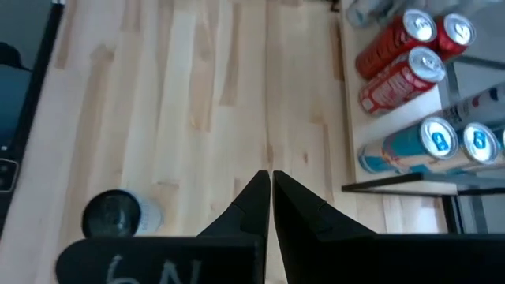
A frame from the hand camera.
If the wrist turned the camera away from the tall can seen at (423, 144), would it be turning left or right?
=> Left
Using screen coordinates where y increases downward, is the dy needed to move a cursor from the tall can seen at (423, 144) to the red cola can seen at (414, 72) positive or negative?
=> Negative
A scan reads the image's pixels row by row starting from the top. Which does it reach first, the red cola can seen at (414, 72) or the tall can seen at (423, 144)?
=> The red cola can
